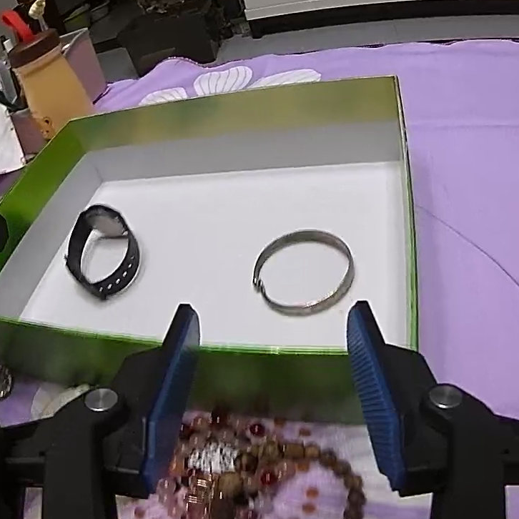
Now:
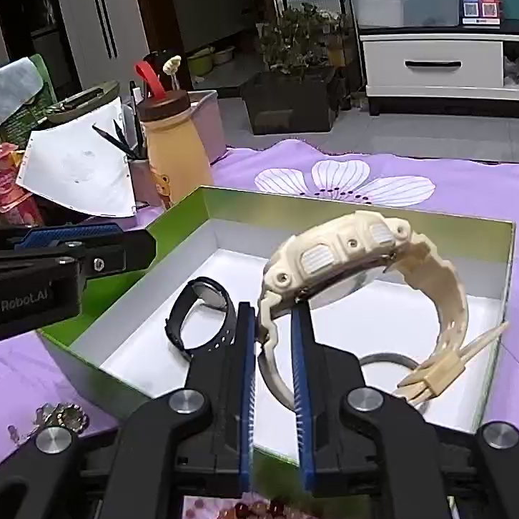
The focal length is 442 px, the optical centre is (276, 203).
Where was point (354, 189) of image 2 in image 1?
[237, 90]
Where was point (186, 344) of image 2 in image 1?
[93, 279]
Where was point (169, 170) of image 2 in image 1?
[49, 112]
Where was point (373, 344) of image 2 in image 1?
[281, 229]
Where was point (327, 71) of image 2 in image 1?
[203, 2]
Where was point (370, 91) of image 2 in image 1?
[249, 14]
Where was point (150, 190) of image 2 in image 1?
[35, 137]
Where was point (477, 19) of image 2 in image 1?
out of view
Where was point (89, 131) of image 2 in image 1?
out of view
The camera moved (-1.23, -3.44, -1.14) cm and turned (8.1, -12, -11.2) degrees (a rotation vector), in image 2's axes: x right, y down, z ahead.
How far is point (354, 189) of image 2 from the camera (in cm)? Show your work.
Match in image 1: (237, 90)
Lens distortion: small
With the camera's turn undone = (237, 90) rotated by (-8.1, 12, 11.2) degrees = (346, 158)
Shift in y = 158 - 189 = -31 px
Pixels from centre = 158 - 203 = -45 px
Depth = (focal length × move down - pixels from centre × move ahead) / shift = (442 × (-3.44) - (-45) × (-1.14)) / (-31) = (-1520.48 - 51.3) / (-31) = -1571.78 / (-31) = 50.7 cm
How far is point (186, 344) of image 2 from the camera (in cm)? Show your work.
Match in image 1: (93, 279)
Lens distortion: too large to triangulate
Depth by eye ≈ 32.8 cm
